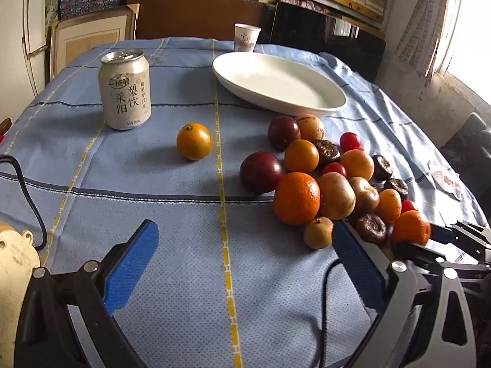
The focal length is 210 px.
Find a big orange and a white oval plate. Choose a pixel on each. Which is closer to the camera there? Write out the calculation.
Big orange: pixel (296, 199), depth ~ 16.0 cm
White oval plate: pixel (271, 82), depth ~ 40.4 cm
Depths: 16.0 < 40.4
Closer: big orange
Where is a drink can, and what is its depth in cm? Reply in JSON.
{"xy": [123, 74], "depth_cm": 18.5}
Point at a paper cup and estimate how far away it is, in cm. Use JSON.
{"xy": [246, 34], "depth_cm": 48.6}
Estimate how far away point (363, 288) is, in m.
0.067
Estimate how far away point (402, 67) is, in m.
1.194
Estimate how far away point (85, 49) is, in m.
0.907
